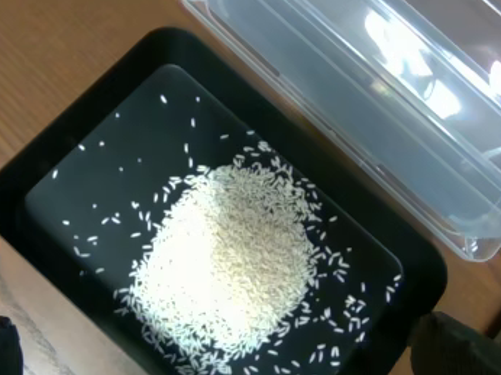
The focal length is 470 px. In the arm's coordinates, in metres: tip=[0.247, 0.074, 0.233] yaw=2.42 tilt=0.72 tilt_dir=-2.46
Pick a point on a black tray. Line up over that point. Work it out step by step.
Black tray: pixel (170, 70)
Spot straight below the gripper: (160, 306)
Error right in the picture ≈ 0.000 m
Error up in the picture ≈ 0.177 m
Picture right, in the arm's axes = (cos(yaw), sin(yaw)) = (cos(2.42), sin(2.42)) = (-0.751, 0.661)
Picture up, in the arm's axes = (-sin(yaw), cos(yaw)) = (-0.661, -0.751)
Move = error right × picture right + error up × picture up = 0.000 × (-0.751, 0.661) + 0.177 × (-0.661, -0.751) = (-0.117, -0.133) m
Goal = tip + move = (0.247, 0.074) + (-0.117, -0.133) = (0.130, -0.059) m
Distance to move = √((-0.117)² + (-0.133)²) = 0.177 m
Lined up before the move (within 0.02 m)? 0.177 ≥ 0.02, so no
